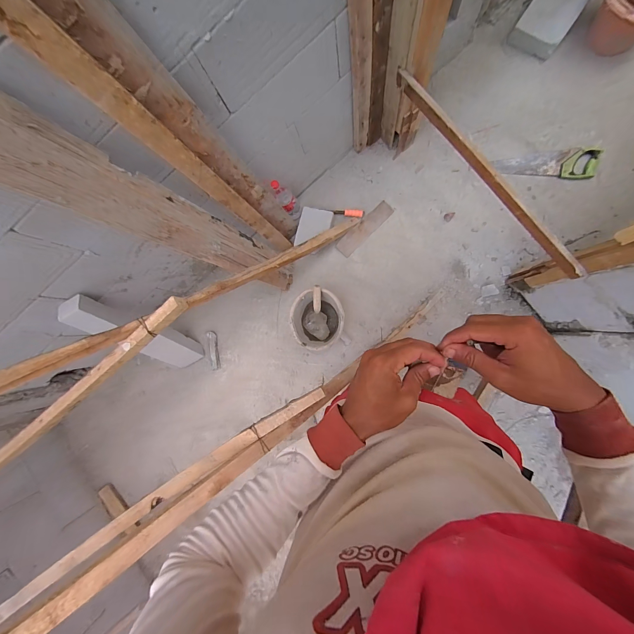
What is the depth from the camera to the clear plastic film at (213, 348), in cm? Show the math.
Edge pixels: (210, 331), (216, 370)
Actual span across the view ≈ 19.8 cm
Span in pixels = sqrt((216 - 210)^2 + (370 - 331)^2) = 39 px
Focal length ≈ 290 px
Depth = focal length * actual span / span in pixels = 290 * 19.8 / 39 = 147.2 cm
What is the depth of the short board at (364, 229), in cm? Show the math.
Edge pixels: (339, 252), (388, 204)
Actual span across the view ≈ 32.7 cm
Span in pixels = sqrt((388 - 339)^2 + (252 - 204)^2) = 69 px
Depth = focal length * actual span / span in pixels = 290 * 32.7 / 69 = 137.4 cm
